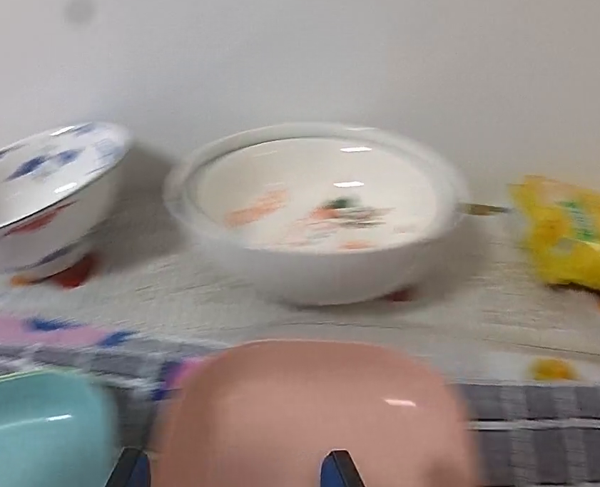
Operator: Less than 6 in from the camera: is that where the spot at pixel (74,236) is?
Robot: no
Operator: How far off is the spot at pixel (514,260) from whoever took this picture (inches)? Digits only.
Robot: 13.4
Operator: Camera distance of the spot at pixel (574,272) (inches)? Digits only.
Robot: 11.4
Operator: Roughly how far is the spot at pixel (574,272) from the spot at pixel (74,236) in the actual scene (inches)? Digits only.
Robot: 14.7
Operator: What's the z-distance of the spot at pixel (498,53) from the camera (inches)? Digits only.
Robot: 13.3
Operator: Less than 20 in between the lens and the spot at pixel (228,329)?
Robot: yes
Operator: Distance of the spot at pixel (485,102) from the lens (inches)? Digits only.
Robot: 14.4
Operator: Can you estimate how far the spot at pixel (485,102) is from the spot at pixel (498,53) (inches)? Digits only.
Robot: 2.0
